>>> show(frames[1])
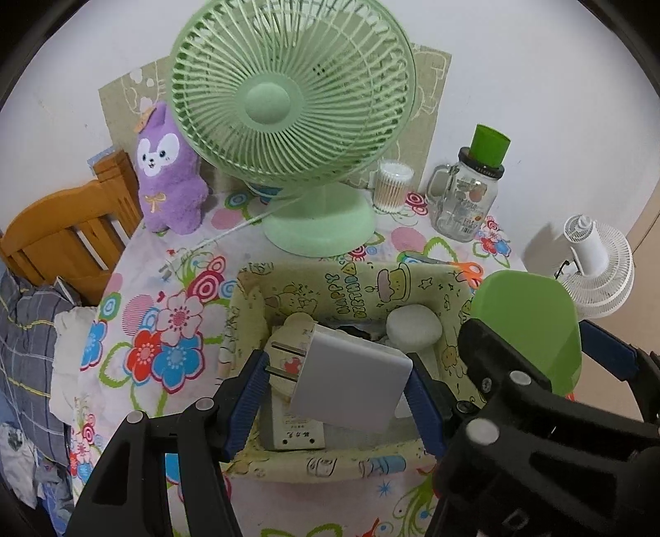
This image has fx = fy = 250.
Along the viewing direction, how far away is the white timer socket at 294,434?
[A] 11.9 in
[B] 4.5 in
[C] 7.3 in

C

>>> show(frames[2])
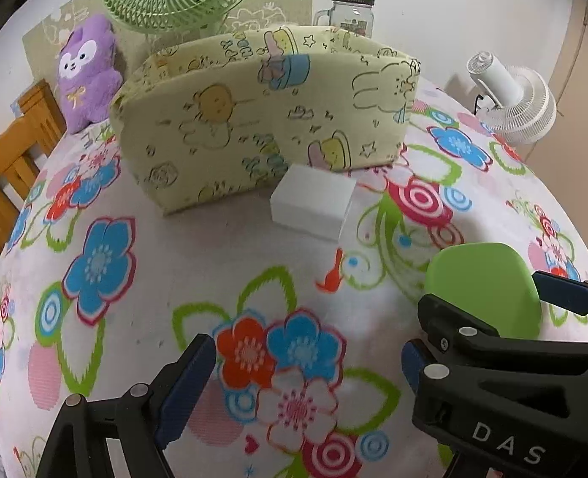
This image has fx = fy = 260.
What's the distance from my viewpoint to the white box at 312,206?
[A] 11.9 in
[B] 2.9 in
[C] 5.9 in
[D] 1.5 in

C

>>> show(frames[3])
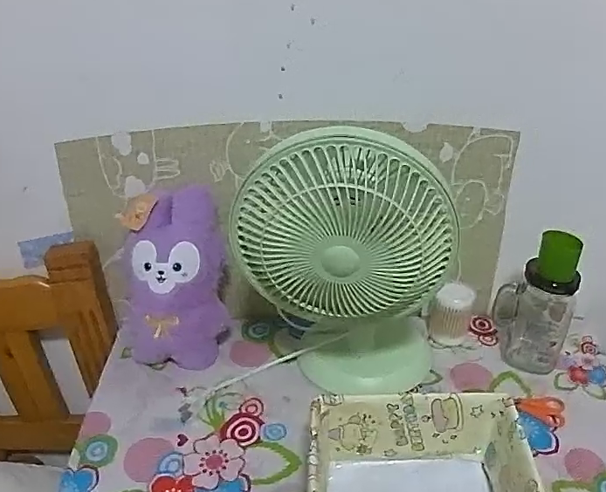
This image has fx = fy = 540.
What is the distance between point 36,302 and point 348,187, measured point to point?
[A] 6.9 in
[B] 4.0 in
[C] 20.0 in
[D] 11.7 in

C

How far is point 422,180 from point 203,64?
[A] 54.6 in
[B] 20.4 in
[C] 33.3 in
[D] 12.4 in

D

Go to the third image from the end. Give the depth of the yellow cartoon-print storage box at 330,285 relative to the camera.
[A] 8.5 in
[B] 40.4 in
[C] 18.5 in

A

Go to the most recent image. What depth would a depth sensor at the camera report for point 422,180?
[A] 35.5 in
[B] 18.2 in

B

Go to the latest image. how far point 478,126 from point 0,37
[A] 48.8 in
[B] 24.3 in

B

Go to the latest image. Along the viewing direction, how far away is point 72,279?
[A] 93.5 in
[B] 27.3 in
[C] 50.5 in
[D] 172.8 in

B

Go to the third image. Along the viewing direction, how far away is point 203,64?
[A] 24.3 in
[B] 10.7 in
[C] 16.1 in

A

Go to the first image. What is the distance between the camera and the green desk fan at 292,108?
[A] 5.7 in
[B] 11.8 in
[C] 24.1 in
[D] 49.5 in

A

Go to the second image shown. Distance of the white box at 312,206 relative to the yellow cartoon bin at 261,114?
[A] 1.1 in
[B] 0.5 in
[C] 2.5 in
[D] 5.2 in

C

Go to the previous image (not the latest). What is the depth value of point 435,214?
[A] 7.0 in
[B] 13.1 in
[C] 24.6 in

A

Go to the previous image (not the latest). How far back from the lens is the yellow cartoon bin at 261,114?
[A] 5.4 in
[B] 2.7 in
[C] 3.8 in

A

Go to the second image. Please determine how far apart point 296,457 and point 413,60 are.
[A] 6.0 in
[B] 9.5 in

B

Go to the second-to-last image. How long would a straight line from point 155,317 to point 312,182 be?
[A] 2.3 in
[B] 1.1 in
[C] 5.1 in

C

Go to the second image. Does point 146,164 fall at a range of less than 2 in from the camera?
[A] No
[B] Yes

A

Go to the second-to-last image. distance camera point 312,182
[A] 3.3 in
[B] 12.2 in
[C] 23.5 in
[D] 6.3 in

D

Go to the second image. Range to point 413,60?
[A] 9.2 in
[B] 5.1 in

B

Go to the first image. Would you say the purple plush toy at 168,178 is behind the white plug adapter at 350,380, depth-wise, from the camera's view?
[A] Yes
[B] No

A

